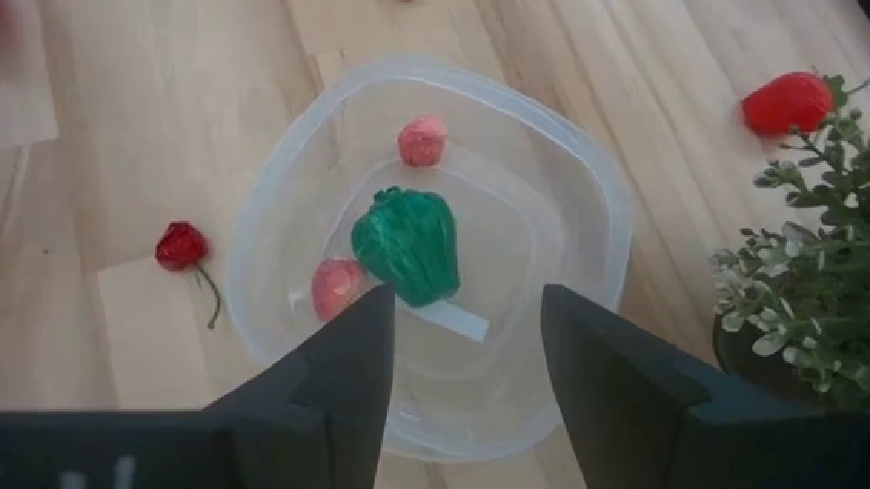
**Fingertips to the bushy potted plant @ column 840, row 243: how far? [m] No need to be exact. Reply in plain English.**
The Euclidean distance from the gripper fingertips to the bushy potted plant @ column 840, row 243 is 0.13 m.

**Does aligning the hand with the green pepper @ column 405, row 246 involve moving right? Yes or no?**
no

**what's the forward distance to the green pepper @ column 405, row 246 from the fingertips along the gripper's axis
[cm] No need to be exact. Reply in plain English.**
The forward distance from the fingertips along the gripper's pointing direction to the green pepper @ column 405, row 246 is 11 cm.

